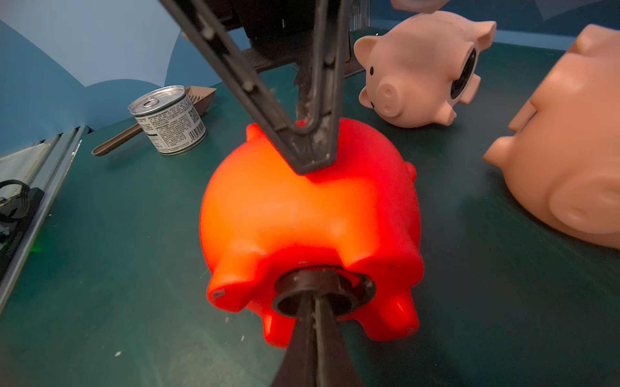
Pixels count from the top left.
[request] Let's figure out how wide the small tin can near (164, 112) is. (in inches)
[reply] 2.9
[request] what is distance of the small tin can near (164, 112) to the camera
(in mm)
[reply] 284
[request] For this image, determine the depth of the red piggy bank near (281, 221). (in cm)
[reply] 8.0
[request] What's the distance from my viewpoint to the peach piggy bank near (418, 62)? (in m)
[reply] 0.210
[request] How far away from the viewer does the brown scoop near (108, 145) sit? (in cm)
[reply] 32.5
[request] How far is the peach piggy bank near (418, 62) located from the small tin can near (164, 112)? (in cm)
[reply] 30.5
